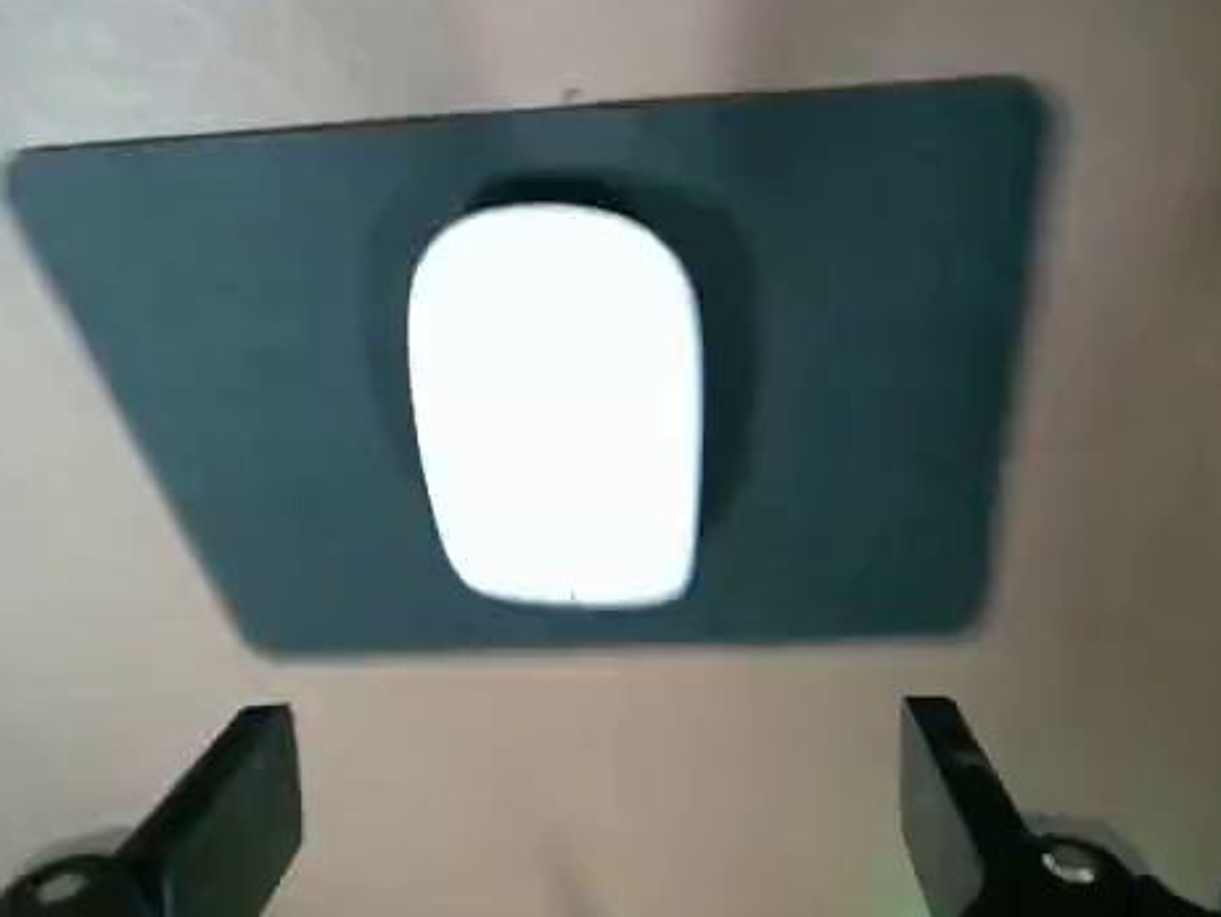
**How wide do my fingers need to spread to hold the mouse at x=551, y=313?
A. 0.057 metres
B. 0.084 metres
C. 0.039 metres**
A.

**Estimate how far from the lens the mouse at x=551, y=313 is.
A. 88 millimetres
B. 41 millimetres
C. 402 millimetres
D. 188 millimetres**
D.

